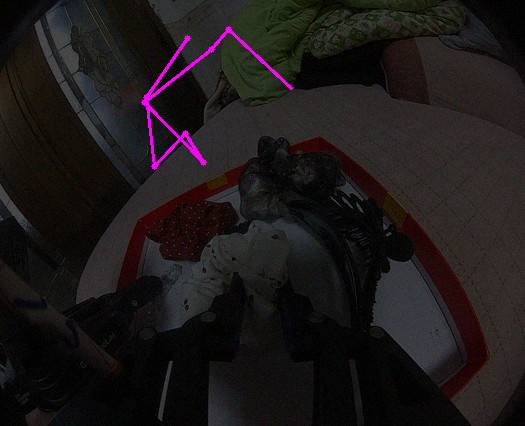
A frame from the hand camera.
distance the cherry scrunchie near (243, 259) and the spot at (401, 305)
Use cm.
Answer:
10.7 centimeters
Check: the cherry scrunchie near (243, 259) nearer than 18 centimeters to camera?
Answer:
yes
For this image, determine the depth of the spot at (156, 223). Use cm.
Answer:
18.8 centimeters
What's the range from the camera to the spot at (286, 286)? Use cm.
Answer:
10.4 centimeters
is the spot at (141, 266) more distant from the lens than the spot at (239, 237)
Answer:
yes
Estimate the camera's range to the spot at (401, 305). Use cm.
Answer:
9.7 centimeters
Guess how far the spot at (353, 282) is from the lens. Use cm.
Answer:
9.1 centimeters
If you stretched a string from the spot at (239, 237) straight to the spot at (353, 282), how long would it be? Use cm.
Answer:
7.5 centimeters
